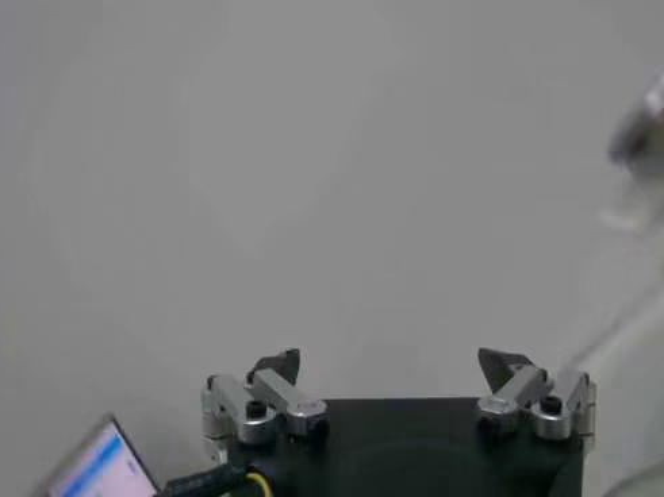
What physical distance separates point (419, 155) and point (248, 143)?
26.8 cm

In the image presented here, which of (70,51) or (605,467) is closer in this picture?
(605,467)

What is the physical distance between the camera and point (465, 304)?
637 mm

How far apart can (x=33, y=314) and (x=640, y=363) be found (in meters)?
0.976

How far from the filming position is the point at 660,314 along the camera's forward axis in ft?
1.701

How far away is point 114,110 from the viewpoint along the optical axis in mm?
762

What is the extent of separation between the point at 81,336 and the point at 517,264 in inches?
29.73

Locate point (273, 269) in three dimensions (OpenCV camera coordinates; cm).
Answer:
(-9.0, 3.3, 71.5)

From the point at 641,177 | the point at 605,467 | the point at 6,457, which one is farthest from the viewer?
the point at 6,457

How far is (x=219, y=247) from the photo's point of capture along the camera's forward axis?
29.01 inches

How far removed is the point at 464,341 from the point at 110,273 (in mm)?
607

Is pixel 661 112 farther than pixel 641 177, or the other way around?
pixel 661 112

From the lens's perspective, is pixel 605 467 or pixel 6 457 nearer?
pixel 605 467

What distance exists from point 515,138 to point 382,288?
0.942 feet

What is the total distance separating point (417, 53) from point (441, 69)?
4.2 centimetres

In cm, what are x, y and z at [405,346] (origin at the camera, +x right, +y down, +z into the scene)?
(11.2, 14.9, 66.7)

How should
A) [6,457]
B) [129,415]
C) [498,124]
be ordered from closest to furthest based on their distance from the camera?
1. [498,124]
2. [129,415]
3. [6,457]

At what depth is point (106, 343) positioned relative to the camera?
2.674 ft

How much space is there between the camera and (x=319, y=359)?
0.707 metres

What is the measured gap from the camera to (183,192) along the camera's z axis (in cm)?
74.5

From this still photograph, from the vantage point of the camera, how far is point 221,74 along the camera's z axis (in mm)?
701

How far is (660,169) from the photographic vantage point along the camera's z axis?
0.266 metres

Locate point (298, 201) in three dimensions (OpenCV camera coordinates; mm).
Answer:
(-50, -72, 693)
